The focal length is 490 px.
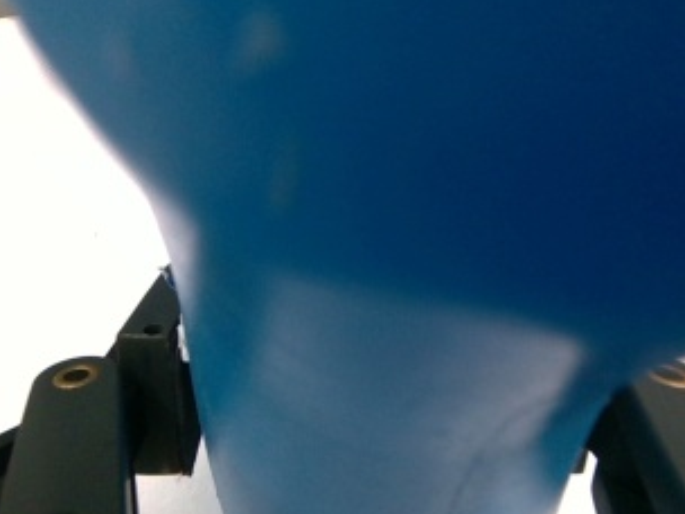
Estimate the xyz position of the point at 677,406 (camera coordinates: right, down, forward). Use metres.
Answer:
(0.044, 0.020, 0.069)

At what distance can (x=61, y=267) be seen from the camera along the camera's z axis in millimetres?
210

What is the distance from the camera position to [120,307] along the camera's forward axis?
19.6 cm

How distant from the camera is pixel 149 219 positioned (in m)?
0.24

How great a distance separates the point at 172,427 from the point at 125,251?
163mm

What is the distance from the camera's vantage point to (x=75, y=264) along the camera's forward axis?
212mm

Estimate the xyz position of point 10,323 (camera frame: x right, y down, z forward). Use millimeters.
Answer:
(-135, 27, 186)

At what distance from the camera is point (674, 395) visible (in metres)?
0.07

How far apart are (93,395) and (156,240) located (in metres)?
0.17

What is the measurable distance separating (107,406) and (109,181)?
228 mm

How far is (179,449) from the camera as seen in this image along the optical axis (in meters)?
0.08

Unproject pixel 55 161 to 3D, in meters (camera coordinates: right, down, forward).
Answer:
(-0.170, -0.057, 0.274)

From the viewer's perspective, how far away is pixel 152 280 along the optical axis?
0.21m

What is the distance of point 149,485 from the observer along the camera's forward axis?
14.6cm

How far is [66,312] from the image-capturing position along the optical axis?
0.631 feet
